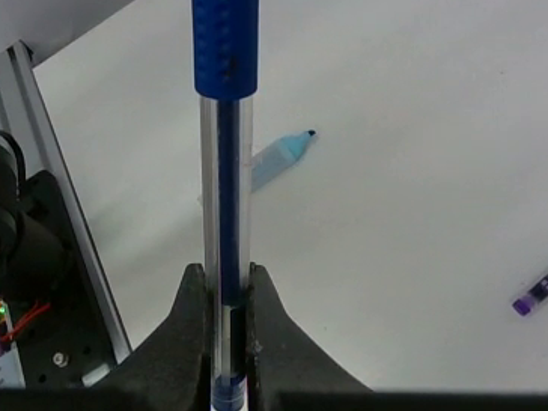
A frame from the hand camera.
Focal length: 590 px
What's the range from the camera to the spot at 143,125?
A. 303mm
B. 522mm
B
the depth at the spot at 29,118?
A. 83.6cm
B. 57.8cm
B
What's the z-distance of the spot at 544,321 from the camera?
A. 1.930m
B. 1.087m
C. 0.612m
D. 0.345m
D
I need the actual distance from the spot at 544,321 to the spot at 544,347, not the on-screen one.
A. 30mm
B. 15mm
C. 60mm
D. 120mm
B
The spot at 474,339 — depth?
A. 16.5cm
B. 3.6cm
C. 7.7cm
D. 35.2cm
D
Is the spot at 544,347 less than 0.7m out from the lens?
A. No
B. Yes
B
